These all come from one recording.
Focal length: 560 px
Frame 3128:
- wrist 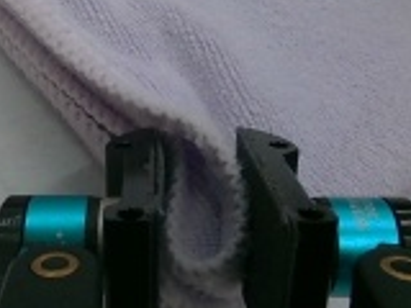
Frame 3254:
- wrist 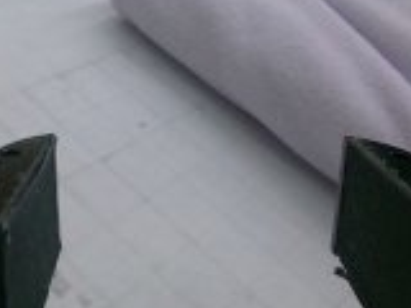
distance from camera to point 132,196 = 0.199 metres.
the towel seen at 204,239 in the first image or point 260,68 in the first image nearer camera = The towel seen at 204,239 in the first image.
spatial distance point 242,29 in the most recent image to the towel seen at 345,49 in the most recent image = 0.042 metres.
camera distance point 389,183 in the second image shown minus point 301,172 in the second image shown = -0.146 metres.
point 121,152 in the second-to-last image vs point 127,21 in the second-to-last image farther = Point 127,21 in the second-to-last image.
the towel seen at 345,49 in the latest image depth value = 0.231 metres.
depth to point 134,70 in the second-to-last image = 0.116 metres.
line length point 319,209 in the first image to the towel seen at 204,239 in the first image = 0.025 metres.
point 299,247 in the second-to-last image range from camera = 0.074 metres.
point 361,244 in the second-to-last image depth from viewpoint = 0.081 metres.
